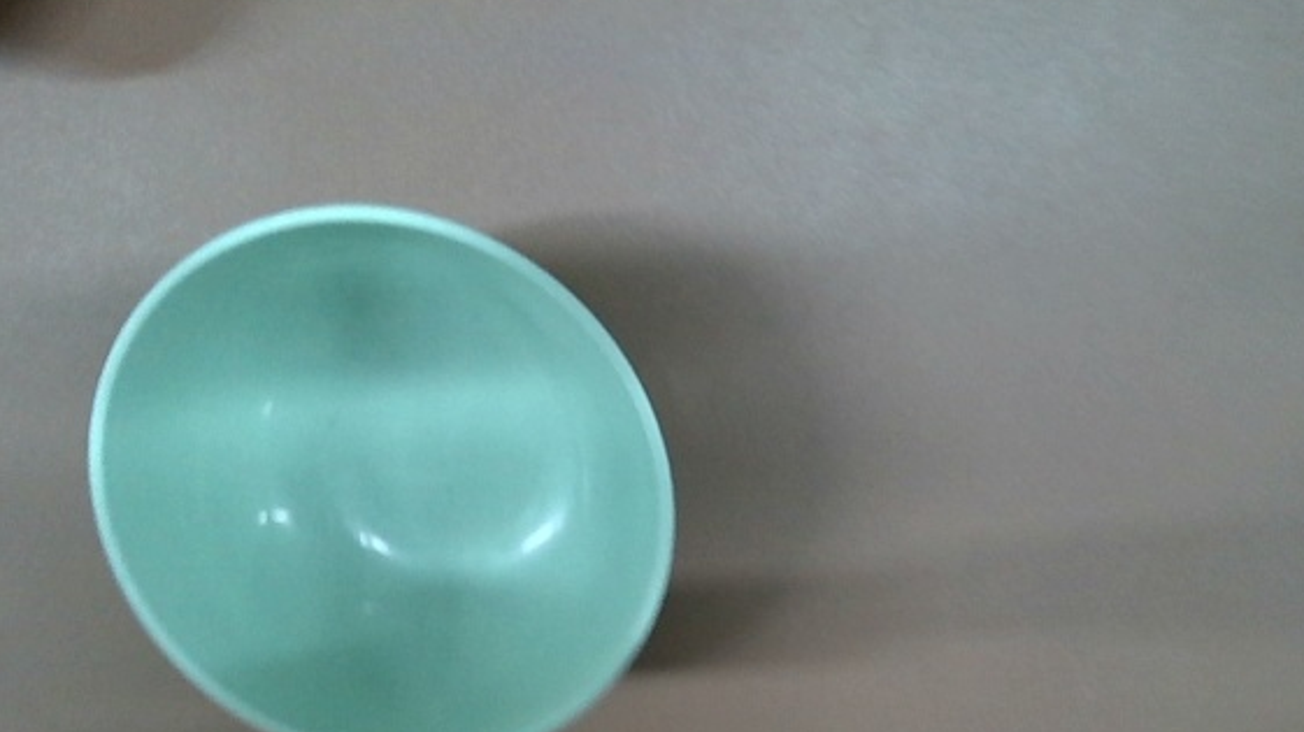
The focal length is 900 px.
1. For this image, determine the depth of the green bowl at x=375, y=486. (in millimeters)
258 mm or so.
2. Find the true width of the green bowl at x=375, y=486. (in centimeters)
It's about 14.0 cm across.
